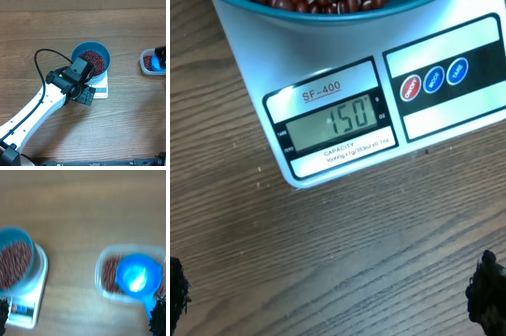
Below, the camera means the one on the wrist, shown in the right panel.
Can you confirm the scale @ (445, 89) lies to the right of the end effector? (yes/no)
Yes.
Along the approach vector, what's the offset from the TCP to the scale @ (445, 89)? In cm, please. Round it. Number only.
11
